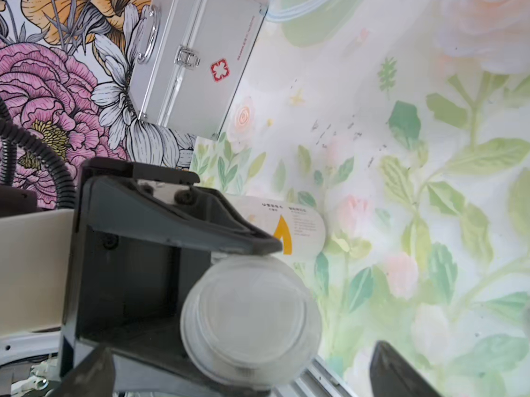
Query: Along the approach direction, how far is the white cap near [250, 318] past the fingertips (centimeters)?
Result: 0.8 centimeters.
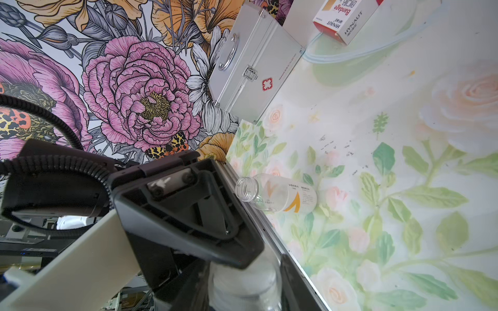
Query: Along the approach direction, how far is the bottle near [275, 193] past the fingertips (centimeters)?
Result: 19.3 centimeters.
